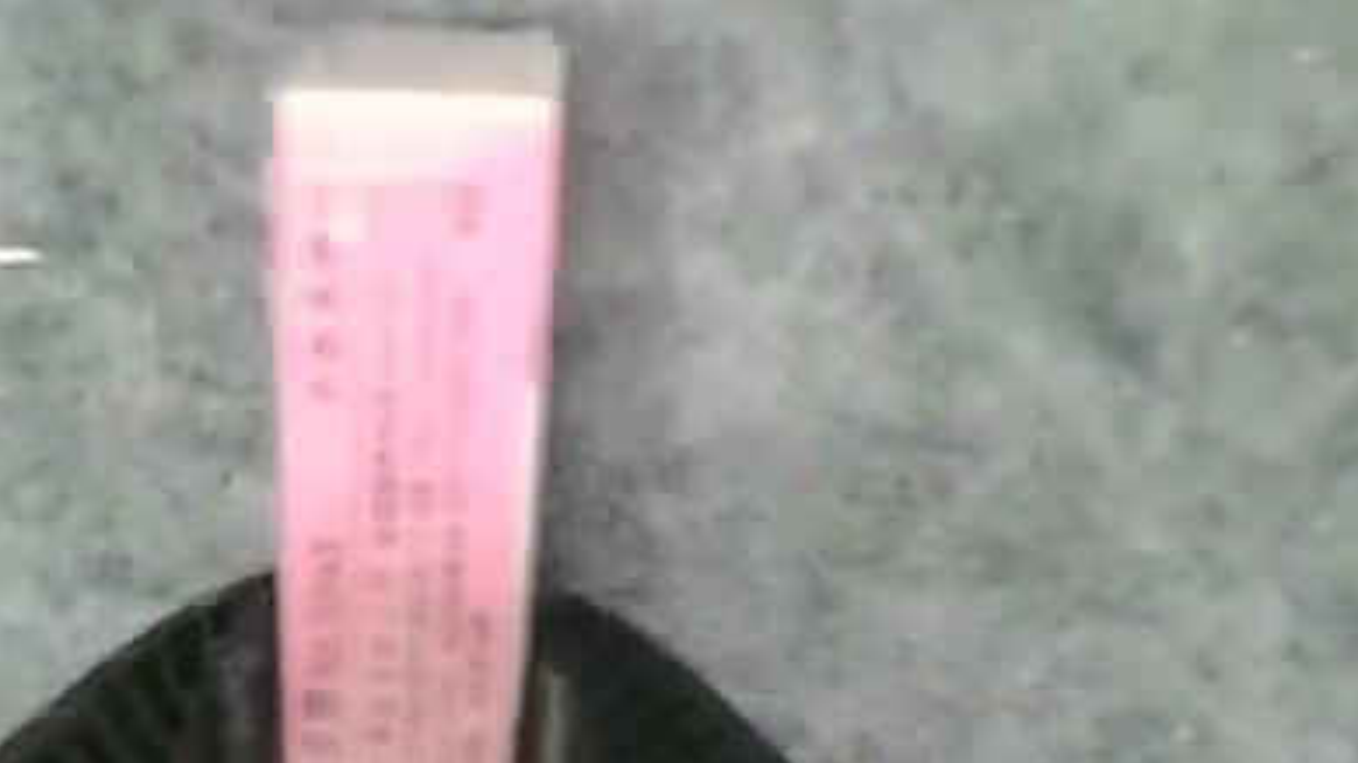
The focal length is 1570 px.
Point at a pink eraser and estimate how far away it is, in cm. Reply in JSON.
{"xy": [411, 488], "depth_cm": 10.2}
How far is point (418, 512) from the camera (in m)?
0.104
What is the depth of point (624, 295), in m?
0.108
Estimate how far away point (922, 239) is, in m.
0.106
